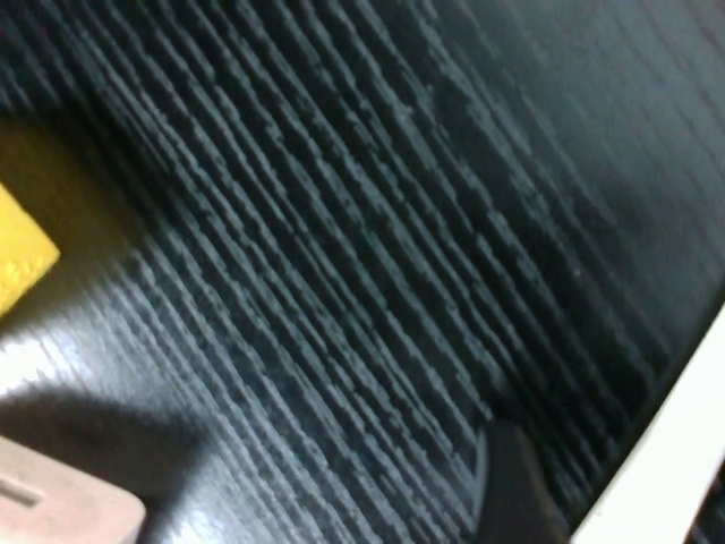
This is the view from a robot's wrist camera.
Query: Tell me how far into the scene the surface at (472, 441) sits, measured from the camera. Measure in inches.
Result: It's roughly 4.9 in from the lens.
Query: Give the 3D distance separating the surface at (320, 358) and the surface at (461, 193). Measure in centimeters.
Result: The distance is about 3.9 cm.
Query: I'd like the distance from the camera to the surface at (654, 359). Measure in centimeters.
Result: Estimated at 12.1 cm.
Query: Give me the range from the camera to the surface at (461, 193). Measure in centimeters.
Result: Estimated at 12.1 cm.
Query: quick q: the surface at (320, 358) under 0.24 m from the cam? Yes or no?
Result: yes
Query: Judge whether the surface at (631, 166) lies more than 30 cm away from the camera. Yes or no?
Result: no
